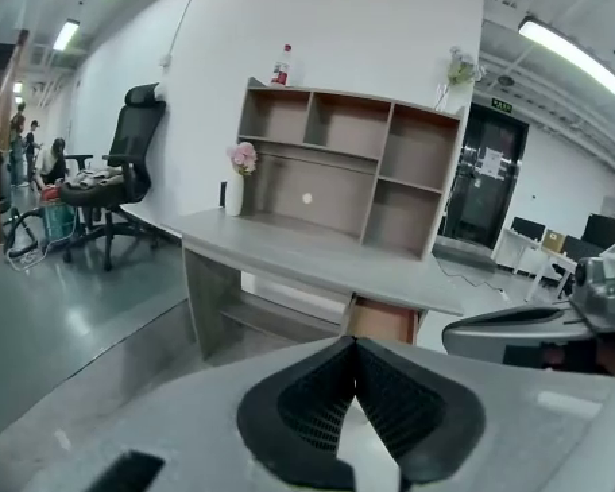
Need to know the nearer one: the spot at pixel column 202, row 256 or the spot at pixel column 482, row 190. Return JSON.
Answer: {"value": "spot at pixel column 202, row 256"}
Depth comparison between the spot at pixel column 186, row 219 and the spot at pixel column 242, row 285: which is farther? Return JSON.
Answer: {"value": "spot at pixel column 242, row 285"}
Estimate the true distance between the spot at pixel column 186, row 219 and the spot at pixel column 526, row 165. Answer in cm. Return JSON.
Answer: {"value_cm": 424.1}
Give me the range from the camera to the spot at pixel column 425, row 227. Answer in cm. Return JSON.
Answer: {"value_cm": 76.4}
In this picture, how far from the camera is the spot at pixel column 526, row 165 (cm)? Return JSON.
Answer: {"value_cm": 193.8}
